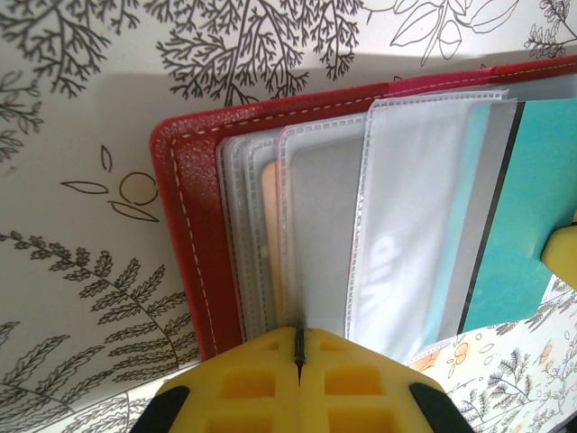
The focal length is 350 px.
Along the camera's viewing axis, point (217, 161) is 7.2 cm out.
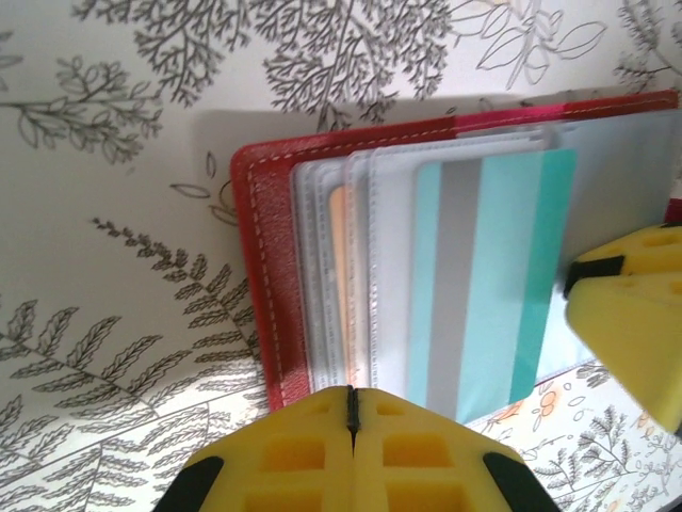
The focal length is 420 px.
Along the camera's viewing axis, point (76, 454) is 9.4 cm out.
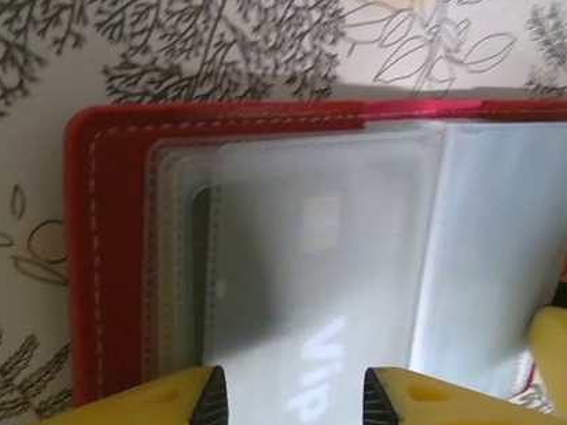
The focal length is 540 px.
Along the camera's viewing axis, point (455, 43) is 12.5 cm out.
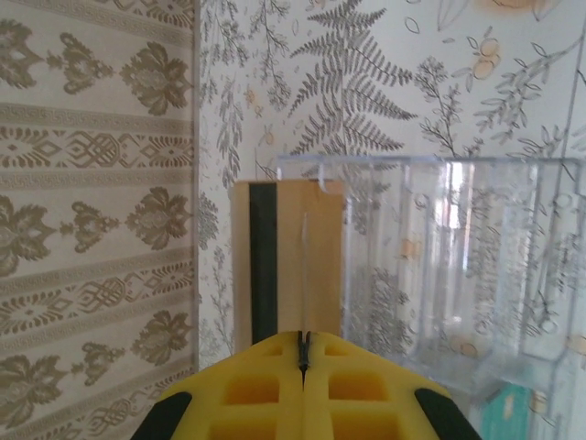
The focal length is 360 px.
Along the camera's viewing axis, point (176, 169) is 38.6 cm out.
